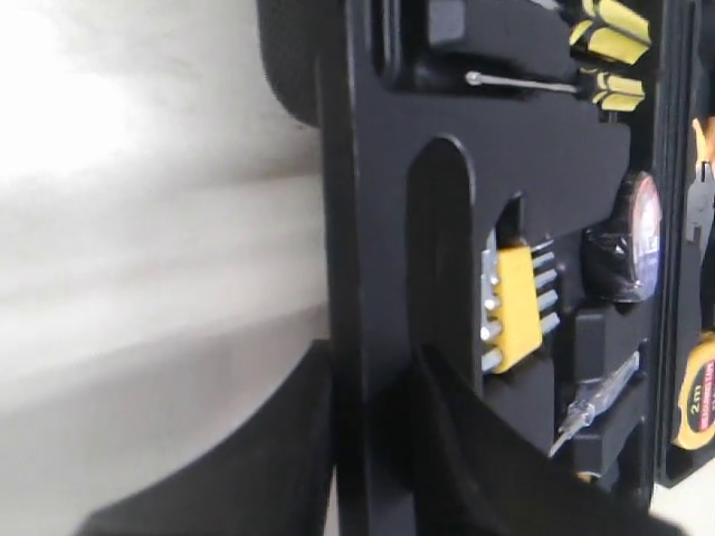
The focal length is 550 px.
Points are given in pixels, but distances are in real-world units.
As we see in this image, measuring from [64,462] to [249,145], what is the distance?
10.4 cm

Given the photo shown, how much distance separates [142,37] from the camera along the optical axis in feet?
0.489

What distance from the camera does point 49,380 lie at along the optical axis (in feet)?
0.489

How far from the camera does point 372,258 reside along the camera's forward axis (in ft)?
0.329

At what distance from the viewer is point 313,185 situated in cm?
18.5

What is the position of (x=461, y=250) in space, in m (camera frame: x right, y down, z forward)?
(0.024, 0.001, 0.126)

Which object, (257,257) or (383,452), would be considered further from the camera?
(257,257)

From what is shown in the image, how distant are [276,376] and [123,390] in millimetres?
48

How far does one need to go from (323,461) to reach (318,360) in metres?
0.034

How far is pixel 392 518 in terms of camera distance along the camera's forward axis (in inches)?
4.19

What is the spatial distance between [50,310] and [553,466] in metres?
0.131

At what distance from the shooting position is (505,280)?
0.470 feet

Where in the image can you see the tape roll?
(637, 237)

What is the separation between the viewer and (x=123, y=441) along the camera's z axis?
0.533 feet

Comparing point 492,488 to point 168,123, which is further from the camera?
point 168,123

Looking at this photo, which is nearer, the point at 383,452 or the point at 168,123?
the point at 383,452

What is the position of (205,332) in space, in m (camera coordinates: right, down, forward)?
(-0.047, 0.027, 0.171)

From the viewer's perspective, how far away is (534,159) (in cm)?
14.7
